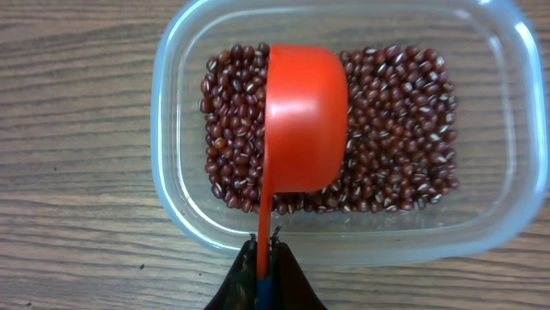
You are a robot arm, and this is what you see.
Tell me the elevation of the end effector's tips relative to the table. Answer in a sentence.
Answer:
I'd estimate 3.4 inches.
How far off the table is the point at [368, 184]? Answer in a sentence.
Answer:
Its height is 1.1 inches.
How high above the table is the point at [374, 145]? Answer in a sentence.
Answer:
It's 0.9 inches up.
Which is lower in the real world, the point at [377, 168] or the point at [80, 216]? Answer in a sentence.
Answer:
The point at [80, 216] is lower.
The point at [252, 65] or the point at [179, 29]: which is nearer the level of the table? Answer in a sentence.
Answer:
It's the point at [252, 65].
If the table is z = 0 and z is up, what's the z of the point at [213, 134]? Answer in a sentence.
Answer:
It's 1.5 inches up.
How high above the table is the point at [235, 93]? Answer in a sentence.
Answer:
Its height is 1.6 inches.
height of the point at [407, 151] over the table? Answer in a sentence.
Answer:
Its height is 1.0 inches.
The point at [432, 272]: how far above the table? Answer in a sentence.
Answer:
Its height is 0.0 inches.
